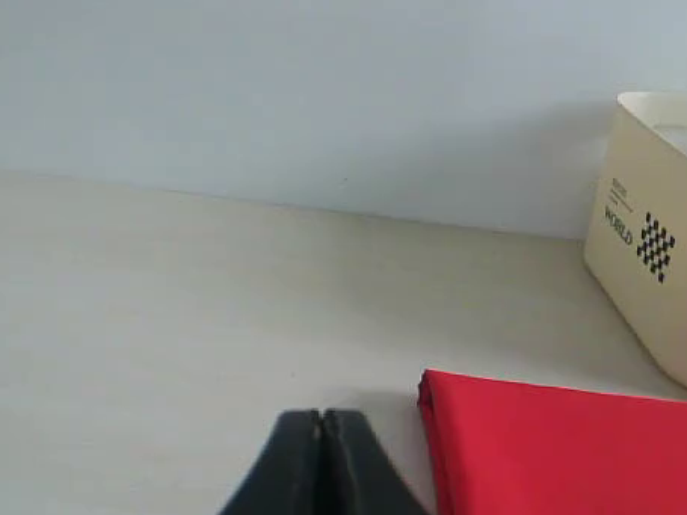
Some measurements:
Measured from the camera, pixel [515, 53] is 0.59 metres away.
Relative to the camera, pixel [251, 112] sits at a depth of 0.62 metres.
Of pixel [406, 422] and pixel [222, 24], the shallower in depth is pixel [406, 422].
Of pixel [203, 450] and pixel [483, 313], the one farther from the camera is pixel [483, 313].
Pixel [657, 5] has a depth from the camera of 0.57 metres.
